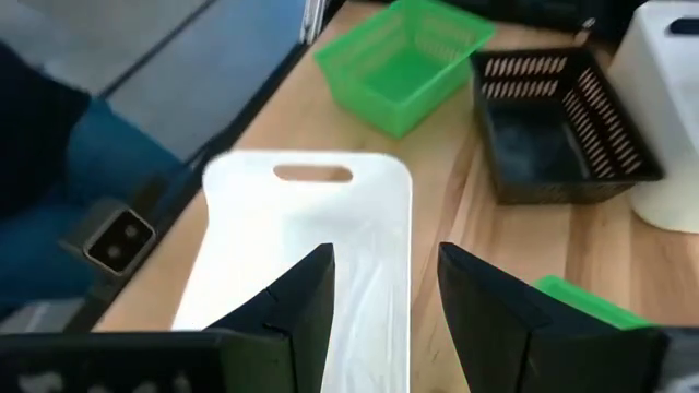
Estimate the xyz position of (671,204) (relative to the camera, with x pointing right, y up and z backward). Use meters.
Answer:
(0.233, -0.005, -0.258)

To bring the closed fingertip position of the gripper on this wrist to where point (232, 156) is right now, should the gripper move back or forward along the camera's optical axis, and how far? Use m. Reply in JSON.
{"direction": "forward", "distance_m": 0.130}

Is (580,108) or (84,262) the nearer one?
(84,262)

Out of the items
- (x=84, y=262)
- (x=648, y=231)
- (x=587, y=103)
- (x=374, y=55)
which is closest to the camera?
(x=84, y=262)

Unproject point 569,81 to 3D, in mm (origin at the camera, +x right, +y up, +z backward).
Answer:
(213, 115, -348)

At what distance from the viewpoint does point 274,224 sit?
303 mm

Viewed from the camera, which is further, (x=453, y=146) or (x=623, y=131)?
(x=453, y=146)

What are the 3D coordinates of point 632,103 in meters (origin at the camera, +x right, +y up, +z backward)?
(0.241, 0.082, -0.303)

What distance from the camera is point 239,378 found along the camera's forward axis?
3.8 centimetres

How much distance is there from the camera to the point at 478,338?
0.256ft

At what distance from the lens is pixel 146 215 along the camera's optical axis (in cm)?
28.3

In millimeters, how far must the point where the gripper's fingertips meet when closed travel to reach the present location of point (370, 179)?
140

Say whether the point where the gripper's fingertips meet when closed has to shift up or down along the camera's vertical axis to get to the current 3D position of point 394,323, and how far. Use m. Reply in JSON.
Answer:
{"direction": "down", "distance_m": 0.071}

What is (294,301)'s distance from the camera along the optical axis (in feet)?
0.222

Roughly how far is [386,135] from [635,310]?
9.49 inches

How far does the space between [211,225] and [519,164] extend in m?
0.274

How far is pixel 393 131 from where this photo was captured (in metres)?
0.340

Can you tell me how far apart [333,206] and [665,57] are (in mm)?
286

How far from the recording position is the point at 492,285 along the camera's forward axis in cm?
7.6

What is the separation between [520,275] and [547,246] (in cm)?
3.6

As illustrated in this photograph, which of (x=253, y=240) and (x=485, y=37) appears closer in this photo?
(x=253, y=240)

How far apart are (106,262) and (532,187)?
32.2 cm

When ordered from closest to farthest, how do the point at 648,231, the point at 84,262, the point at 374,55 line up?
1. the point at 84,262
2. the point at 648,231
3. the point at 374,55

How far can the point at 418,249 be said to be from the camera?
0.283 meters

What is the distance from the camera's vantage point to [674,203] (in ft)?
0.838

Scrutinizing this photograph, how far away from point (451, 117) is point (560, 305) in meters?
0.315

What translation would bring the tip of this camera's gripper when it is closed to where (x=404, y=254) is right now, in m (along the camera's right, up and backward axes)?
(0.029, -0.027, -0.171)
